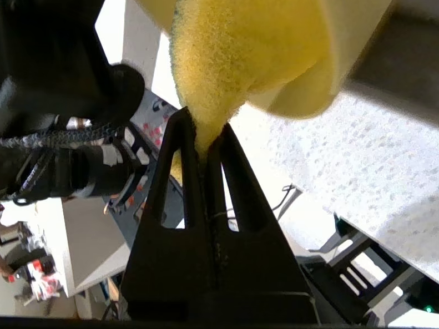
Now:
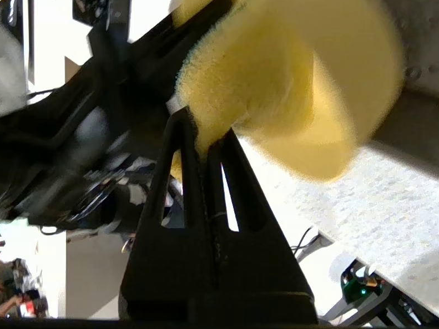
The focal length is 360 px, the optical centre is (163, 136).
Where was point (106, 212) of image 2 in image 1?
[78, 178]
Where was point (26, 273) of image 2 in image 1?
[29, 234]
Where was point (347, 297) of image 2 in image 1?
[340, 230]
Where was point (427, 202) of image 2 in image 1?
[407, 149]
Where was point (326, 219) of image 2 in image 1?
[300, 172]
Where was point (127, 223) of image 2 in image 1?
[103, 186]
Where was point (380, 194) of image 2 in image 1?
[356, 142]
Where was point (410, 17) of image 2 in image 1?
out of view
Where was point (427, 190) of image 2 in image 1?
[407, 135]
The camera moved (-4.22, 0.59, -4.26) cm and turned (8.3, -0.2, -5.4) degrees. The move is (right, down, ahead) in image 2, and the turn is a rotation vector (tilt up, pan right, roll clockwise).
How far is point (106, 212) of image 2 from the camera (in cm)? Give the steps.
In image 1: (78, 178)
Lens distortion: small
With the camera's turn undone = (78, 178) rotated by (-8.3, 0.2, 5.4) degrees = (71, 224)
Parallax in x = 71 - 106 = -35 px
Pixels from centre = 71 - 163 = -92 px
Depth = (focal length * move right - pixels from centre * move ahead) / parallax = (360 * (-4.22) - (-92) * (-4.26)) / (-35) = (-1519.2 - 391.92) / (-35) = -1911.12 / (-35) = 54.6 cm
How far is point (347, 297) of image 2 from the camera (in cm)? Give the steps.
In image 1: (340, 230)
Lens distortion: small
With the camera's turn undone = (340, 230) rotated by (-8.3, 0.2, 5.4) degrees = (338, 306)
Parallax in x = 338 - 347 = -9 px, too small to triangulate
Estimated depth ~ 100.2 cm
